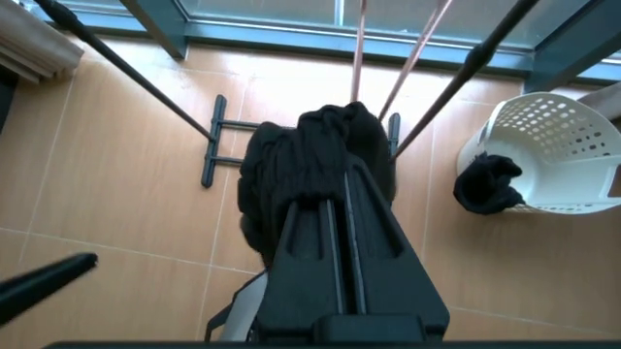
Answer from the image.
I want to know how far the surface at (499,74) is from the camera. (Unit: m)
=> I'd say 1.339 m.
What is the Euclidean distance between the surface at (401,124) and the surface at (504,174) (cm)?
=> Around 48.4 cm, point to point.
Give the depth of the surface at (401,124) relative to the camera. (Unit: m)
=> Its depth is about 1.331 m.
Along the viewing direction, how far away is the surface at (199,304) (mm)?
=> It's roughly 1264 mm from the lens.
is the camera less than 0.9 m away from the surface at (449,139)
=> No
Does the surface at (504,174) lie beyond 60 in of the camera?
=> No
